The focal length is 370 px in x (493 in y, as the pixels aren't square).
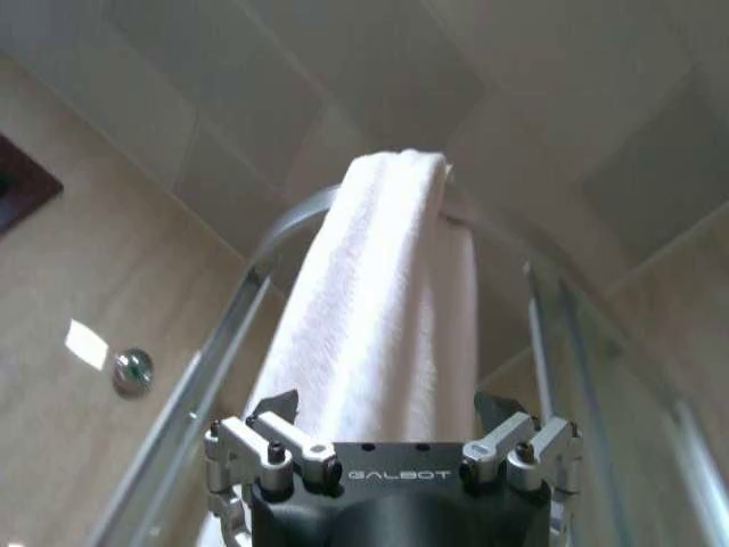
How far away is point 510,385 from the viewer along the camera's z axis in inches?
44.39
